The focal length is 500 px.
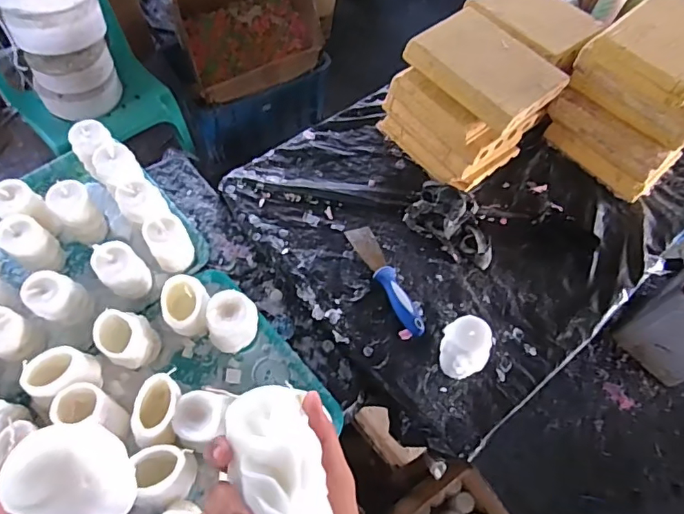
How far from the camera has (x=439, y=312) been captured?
79.2cm

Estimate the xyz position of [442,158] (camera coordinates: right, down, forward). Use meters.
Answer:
(0.173, -0.170, 0.872)

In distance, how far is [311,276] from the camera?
800 millimetres

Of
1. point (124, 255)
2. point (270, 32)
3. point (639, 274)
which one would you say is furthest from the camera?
point (270, 32)

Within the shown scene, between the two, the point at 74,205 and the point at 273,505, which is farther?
the point at 74,205

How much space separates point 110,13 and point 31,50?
254mm

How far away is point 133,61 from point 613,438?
172.4 centimetres

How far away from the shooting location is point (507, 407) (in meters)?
0.723

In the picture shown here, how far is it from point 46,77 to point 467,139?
1104 mm

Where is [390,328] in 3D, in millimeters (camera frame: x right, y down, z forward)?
(74, 110, 774)

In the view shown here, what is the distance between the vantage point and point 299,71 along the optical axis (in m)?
1.634

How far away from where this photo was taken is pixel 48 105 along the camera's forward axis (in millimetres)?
1331

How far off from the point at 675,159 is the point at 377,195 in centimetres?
56.6

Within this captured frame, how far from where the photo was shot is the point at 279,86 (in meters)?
1.635

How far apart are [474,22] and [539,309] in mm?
468

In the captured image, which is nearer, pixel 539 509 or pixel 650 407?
pixel 539 509

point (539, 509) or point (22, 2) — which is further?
point (539, 509)

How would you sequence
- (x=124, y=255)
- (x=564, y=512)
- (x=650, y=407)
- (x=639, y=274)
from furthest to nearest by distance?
(x=650, y=407), (x=564, y=512), (x=639, y=274), (x=124, y=255)

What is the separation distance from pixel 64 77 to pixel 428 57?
3.254 feet

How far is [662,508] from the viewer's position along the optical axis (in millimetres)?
1345

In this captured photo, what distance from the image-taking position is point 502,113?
0.734m

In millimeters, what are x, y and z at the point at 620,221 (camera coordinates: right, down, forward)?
(501, -64, 907)

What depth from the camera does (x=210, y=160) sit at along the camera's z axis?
1.735 meters
